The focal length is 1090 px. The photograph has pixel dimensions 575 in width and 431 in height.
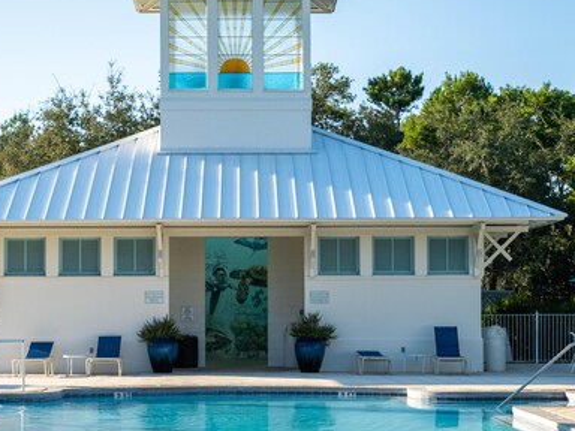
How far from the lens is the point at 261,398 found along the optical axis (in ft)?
59.1

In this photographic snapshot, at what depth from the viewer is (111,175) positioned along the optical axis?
22200 mm

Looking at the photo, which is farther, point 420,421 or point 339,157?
point 339,157

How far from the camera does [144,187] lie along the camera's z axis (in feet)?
71.3

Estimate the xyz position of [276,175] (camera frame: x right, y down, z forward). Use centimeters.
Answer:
(-23, -81, 2228)

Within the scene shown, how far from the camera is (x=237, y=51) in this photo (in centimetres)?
2330

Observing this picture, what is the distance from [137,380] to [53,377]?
2093 millimetres

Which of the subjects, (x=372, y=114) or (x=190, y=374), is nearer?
(x=190, y=374)

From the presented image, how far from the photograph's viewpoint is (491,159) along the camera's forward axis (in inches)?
1244

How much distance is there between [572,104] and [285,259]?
29487 mm

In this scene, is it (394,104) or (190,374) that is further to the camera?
(394,104)

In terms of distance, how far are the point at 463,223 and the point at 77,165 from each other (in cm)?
800

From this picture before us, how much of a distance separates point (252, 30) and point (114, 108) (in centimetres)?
1455

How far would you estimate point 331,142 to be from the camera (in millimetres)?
23935

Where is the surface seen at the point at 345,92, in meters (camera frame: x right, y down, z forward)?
(2.26, -4.85, 43.24)

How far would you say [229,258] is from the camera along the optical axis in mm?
24215

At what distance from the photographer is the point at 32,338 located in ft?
70.9

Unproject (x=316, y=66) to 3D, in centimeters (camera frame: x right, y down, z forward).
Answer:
(117, -602, 4448)

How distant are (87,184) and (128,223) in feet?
4.57

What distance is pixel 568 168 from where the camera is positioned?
3516 centimetres

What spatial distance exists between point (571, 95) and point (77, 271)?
112ft

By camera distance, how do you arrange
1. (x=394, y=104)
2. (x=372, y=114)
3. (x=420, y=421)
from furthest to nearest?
(x=394, y=104), (x=372, y=114), (x=420, y=421)

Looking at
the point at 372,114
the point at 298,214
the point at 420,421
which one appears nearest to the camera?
the point at 420,421
